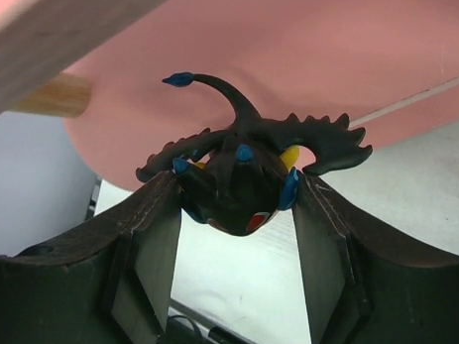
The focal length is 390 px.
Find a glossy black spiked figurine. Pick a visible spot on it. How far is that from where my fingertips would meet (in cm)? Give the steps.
Where the fingertips would meet: pixel (232, 165), depth ~ 14.9 cm
Glossy black spiked figurine: pixel (234, 191), depth ~ 13.6 cm
Forward = object depth - fingertip depth = 13.6 - 14.9 = -1.3 cm
Right of the fingertips ~ 0.1 cm
Down from the fingertips ~ 0.8 cm
Straight-line distance = sqrt(forward**2 + right**2 + down**2) = sqrt((-1.3)**2 + 0.1**2 + 0.8**2) = 1.5 cm
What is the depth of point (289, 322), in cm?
38.0
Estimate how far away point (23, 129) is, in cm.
47.6
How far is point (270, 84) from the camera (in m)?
0.202
